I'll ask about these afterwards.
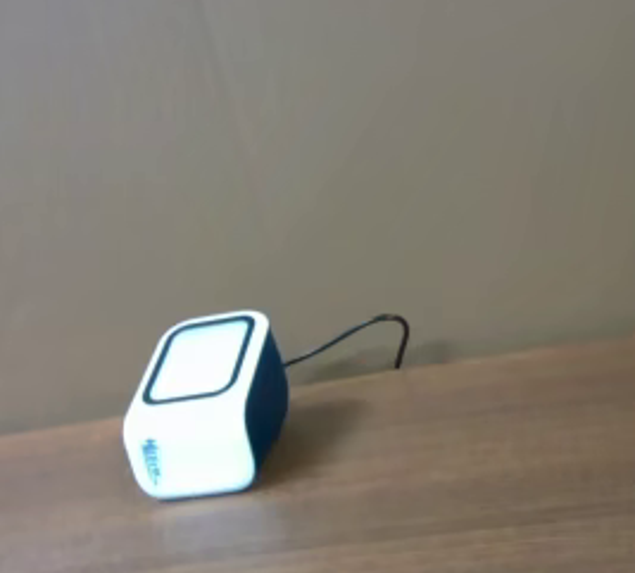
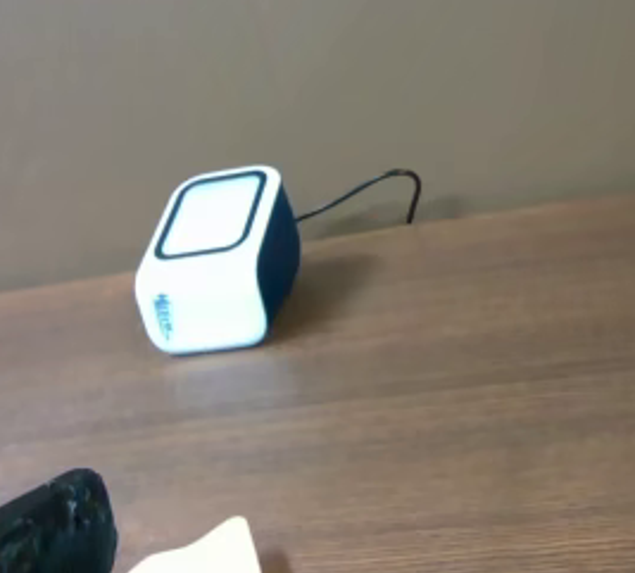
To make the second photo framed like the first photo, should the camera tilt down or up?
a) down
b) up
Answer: b
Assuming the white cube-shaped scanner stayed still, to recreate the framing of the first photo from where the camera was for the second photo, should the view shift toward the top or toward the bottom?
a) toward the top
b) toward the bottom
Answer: a
